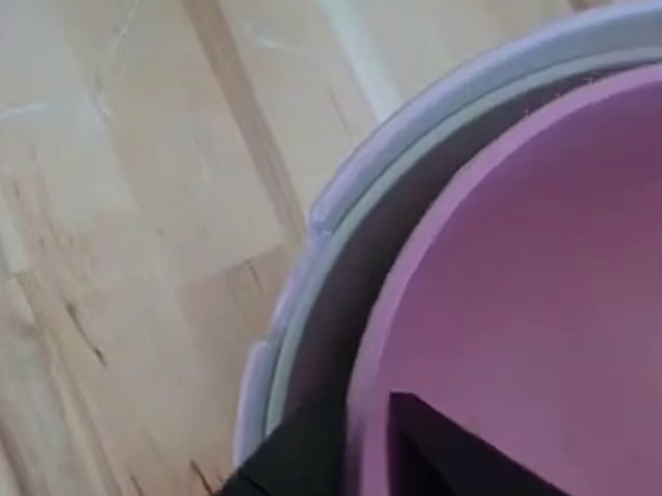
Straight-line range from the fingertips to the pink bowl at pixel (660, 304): 3 in.
